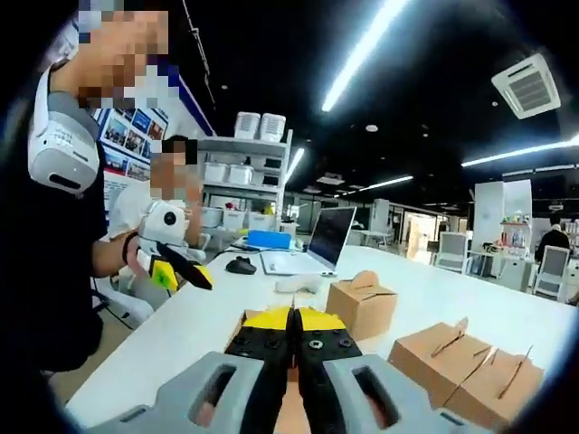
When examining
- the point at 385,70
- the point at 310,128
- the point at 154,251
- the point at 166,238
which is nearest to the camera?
the point at 154,251

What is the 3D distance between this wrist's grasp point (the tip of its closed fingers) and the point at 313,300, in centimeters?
34.4

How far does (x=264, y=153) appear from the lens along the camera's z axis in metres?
2.532

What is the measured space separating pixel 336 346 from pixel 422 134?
11.972ft

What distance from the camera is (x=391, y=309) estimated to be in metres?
0.283

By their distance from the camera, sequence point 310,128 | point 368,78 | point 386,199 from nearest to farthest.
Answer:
1. point 368,78
2. point 310,128
3. point 386,199

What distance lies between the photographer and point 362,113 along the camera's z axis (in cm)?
255.8

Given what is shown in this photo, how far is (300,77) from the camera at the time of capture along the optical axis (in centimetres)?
202.2

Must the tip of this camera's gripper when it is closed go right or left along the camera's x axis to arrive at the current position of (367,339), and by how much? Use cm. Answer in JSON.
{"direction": "right", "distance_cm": 12.0}

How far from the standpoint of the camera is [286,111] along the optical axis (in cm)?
295.2

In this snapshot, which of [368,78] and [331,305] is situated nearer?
[331,305]

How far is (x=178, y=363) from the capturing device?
0.154m

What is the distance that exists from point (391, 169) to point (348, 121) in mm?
2161

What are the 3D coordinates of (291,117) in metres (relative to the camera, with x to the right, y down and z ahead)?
(-0.030, -1.839, 3.142)

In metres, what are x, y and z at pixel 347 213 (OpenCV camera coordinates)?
(0.206, -0.018, 0.704)

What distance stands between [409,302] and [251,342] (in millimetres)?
529

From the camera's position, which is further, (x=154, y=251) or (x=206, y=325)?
(x=206, y=325)

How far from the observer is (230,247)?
39.33 inches

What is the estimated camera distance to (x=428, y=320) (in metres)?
0.309

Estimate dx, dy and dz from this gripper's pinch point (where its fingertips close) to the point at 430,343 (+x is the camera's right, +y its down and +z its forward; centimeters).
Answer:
(13.2, 7.5, 0.1)

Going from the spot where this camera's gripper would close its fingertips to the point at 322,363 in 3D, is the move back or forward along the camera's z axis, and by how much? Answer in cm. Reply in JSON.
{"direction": "back", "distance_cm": 7.4}

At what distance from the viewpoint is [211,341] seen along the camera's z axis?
0.225m

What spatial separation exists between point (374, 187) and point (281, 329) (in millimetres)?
5887

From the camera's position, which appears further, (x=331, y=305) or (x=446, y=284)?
(x=446, y=284)

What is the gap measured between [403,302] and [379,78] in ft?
7.964

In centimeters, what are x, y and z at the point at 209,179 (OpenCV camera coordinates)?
(-107.0, -50.1, 223.5)

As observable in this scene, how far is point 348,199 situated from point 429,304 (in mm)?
5533
